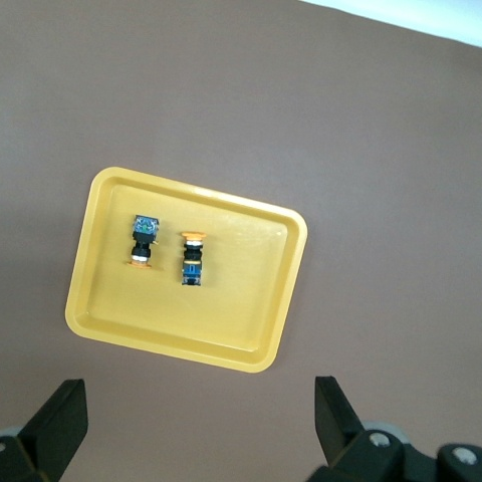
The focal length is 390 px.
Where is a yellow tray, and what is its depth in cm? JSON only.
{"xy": [103, 301], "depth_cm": 61.6}
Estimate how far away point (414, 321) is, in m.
0.642
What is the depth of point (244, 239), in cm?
61.6
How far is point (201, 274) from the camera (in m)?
0.618
